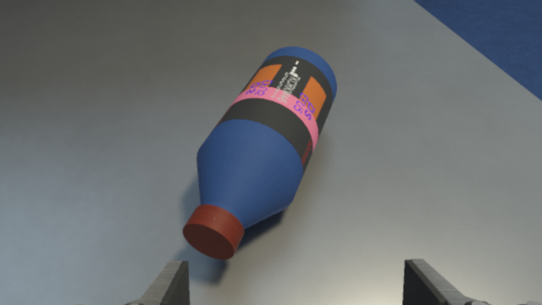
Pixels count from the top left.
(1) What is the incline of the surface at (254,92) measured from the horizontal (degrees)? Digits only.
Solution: 18
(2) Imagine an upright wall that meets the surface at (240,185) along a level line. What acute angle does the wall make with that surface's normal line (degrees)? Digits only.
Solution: 39
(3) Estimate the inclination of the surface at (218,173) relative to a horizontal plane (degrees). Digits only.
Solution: 36
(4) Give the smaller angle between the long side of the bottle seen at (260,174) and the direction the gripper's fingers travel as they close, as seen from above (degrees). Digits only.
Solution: 70
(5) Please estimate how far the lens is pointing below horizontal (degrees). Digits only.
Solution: 43
